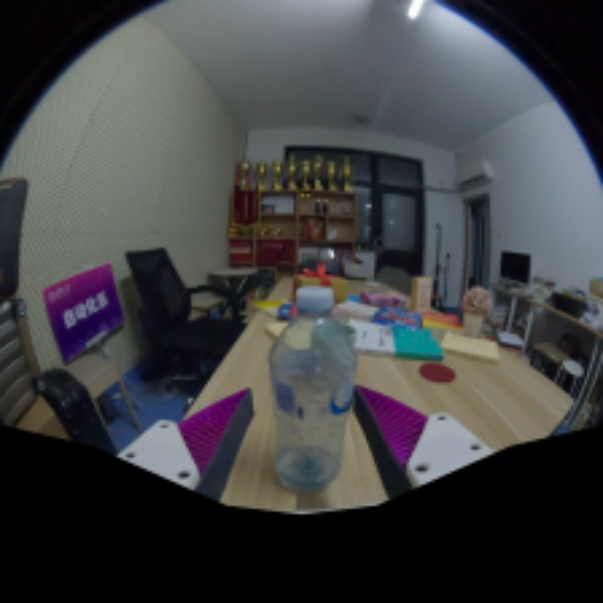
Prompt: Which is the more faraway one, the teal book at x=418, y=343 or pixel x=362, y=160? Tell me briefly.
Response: Probably pixel x=362, y=160.

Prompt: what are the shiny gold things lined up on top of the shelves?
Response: trophies

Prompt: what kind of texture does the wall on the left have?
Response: a bumpy, repeating pattern

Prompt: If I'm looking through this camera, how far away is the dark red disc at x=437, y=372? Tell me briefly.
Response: Close to 447 mm.

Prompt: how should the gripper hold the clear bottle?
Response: close gently around its middle so the thin plastic doesn't get crushed.

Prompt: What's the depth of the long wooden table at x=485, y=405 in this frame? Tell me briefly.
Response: The depth is 298 mm.

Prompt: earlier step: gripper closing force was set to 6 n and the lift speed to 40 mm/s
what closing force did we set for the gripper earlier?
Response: the gripper closing force was set to 6 n.

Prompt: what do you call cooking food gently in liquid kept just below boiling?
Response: simmering

